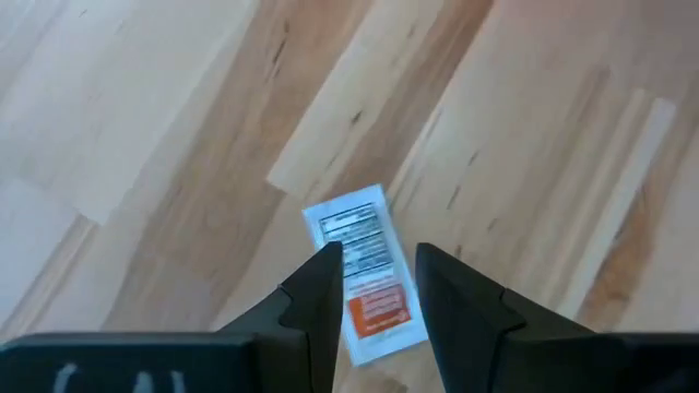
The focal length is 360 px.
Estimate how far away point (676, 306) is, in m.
0.133
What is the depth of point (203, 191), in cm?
13.7
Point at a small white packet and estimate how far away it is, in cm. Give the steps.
Location: (347, 219)
Opposite edges: (341, 197), (392, 351)
Apparent size = √((392 − 341)² + (351 − 197)²) = 162 px
True size ≈ 6.1 cm
Depth = focal length × true size / apparent size = 360 × 6.1 / 162 = 13.6 cm
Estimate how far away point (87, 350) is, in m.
0.033
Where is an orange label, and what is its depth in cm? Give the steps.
Location: (379, 311)
Opposite edges: (352, 319), (405, 303)
Apparent size = √((405 − 352)² + (319 − 303)²) = 55 px
True size ≈ 2.1 cm
Depth = focal length × true size / apparent size = 360 × 2.1 / 55 = 13.7 cm
